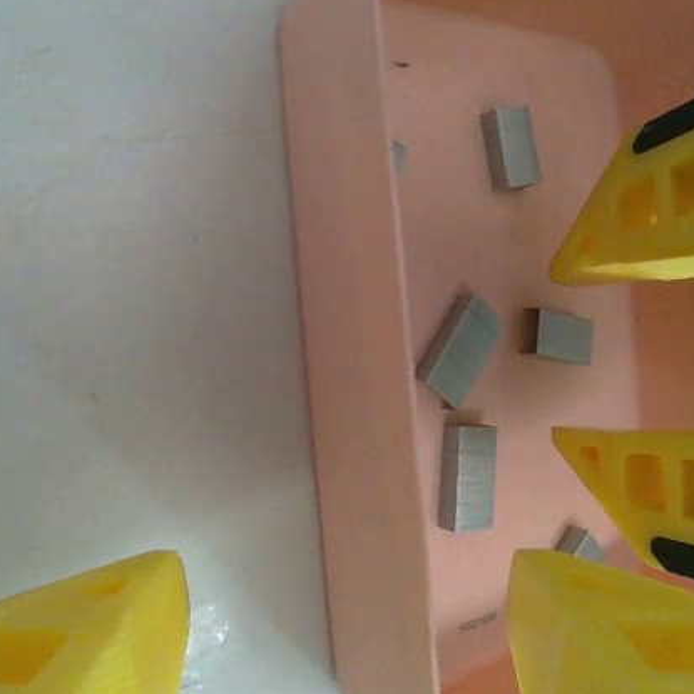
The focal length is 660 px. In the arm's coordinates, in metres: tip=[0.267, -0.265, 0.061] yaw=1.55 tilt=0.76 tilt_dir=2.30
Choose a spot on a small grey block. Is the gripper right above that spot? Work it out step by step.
Small grey block: at (505, 126)
Where the gripper would land: (219, 522)
Gap right in the picture ≈ 0.073 m
Gap up in the picture ≈ 0.091 m
Picture right, in the arm's axes = (cos(yaw), sin(yaw)) = (cos(1.55), sin(1.55)) = (0.021, 1.000)
Picture up, in the arm's axes = (-sin(yaw), cos(yaw)) = (-1.000, 0.021)
Move = gap right * picture right + gap up * picture up = 0.073 * (0.021, 1.000) + 0.091 * (-1.000, 0.021) = (-0.089, 0.075) m
Target = tip + move = (0.267, -0.265) + (-0.089, 0.075) = (0.178, -0.190) m
Distance to move = sqrt((-0.089)^2 + 0.075^2) = 0.116 m
Lined up (within 0.02 m)? 0.116 >= 0.02, so no
